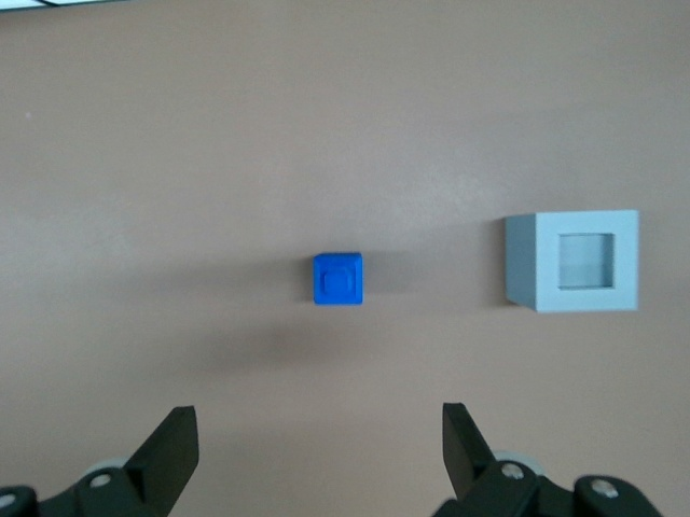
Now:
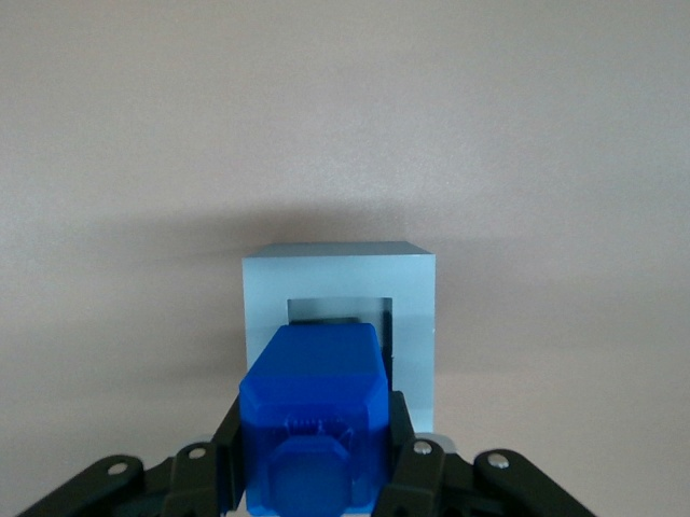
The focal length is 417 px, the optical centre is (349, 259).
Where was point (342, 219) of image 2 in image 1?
[549, 201]
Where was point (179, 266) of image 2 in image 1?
[451, 230]
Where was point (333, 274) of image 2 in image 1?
[584, 221]
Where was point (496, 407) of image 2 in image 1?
[645, 320]
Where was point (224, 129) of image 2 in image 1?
[481, 149]
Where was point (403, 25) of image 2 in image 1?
[587, 86]
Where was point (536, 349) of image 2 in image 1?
[671, 281]
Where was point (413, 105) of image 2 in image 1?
[592, 132]
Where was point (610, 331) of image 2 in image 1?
out of view
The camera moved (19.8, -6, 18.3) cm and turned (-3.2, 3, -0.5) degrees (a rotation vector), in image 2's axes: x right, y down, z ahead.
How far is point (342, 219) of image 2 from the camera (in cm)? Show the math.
Match in image 1: (549, 201)
Lens distortion: small
With the camera's turn undone = (549, 201) rotated by (3.2, -3, 0.5) degrees = (525, 180)
Shift in x = 525 - 342 = 183 px
Pixels from centre = 525 - 349 = 176 px
Depth = (focal length * move right - pixels from centre * move ahead) / shift = (417 * 19.8 - 176 * 18.3) / 183 = (8256.6 - 3220.8) / 183 = 5035.8 / 183 = 27.5 cm
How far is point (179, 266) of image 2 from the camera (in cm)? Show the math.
Match in image 1: (451, 230)
Lens distortion: small
With the camera's turn undone = (451, 230) rotated by (3.2, -3, 0.5) degrees = (429, 208)
Shift in x = 429 - 179 = 250 px
Pixels from centre = 429 - 349 = 80 px
Depth = (focal length * move right - pixels from centre * move ahead) / shift = (417 * 19.8 - 80 * 18.3) / 250 = (8256.6 - 1464) / 250 = 6792.6 / 250 = 27.2 cm
